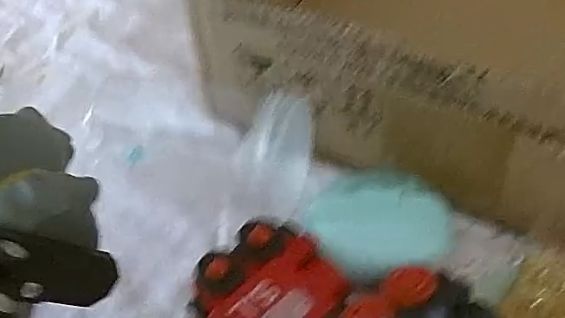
Can you estimate how wide the pale teal disc actually is in cm? 6.1
